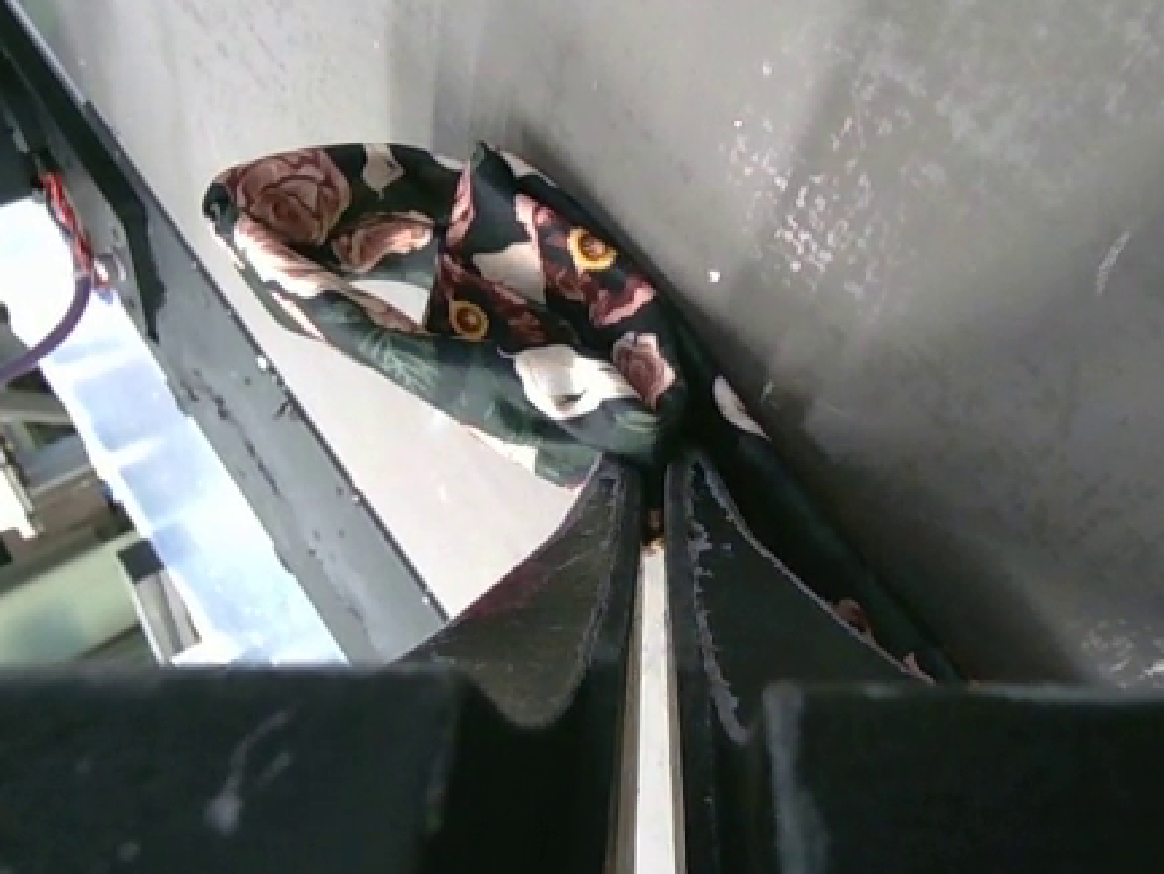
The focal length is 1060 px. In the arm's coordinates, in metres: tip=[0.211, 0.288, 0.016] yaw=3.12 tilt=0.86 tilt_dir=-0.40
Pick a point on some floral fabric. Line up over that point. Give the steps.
Floral fabric: pixel (544, 342)
Spot straight below the gripper: (689, 447)
Offset right in the picture ≈ -0.014 m
Offset up in the picture ≈ 0.017 m
Picture right, in the arm's axes = (cos(yaw), sin(yaw)) = (cos(3.12), sin(3.12)) = (-1.000, 0.022)
Picture up, in the arm's axes = (-sin(yaw), cos(yaw)) = (-0.022, -1.000)
Move = offset right * picture right + offset up * picture up = -0.014 * (-1.000, 0.022) + 0.017 * (-0.022, -1.000) = (0.014, -0.017) m
New position = tip + move = (0.211, 0.288) + (0.014, -0.017) = (0.225, 0.271) m
Length of the move = sqrt(0.014^2 + (-0.017)^2) = 0.022 m
Lined up before moving (within 0.02 m)? 0.022 >= 0.02, so no
